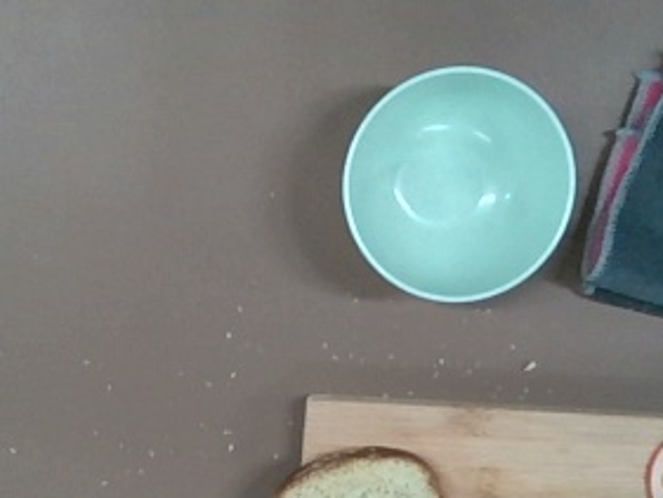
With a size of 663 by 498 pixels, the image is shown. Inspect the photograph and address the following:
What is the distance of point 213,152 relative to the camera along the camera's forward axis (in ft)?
1.72

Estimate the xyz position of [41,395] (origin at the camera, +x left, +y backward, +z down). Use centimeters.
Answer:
(17.3, -52.7, 8.7)

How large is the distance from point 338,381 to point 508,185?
0.15m

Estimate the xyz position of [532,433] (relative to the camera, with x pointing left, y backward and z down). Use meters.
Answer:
(-0.117, -0.535, 0.108)

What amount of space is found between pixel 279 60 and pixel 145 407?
215mm

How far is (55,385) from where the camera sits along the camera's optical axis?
527 millimetres

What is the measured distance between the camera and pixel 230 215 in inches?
20.73

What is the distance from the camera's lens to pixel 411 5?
52.4cm

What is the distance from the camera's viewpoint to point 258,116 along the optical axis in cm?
52.3

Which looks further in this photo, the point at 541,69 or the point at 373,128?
the point at 541,69

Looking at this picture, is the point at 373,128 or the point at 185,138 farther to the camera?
the point at 185,138

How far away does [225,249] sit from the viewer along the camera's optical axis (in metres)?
0.53

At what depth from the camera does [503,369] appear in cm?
54.5

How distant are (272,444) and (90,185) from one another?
0.609ft

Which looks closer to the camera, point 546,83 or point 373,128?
point 373,128

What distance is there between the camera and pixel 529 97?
1.574 ft

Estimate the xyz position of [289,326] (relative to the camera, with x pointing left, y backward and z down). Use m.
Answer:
(0.025, -0.534, 0.046)

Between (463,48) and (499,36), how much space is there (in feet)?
0.07

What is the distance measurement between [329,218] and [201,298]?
0.286 ft

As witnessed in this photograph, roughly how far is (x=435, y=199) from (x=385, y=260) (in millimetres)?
52

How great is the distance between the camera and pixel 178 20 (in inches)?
20.30
